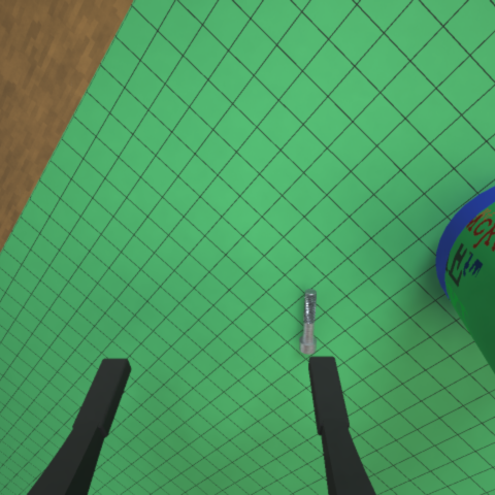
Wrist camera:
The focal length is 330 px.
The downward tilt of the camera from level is 65°.
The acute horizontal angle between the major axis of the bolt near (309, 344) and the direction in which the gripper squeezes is 90°.
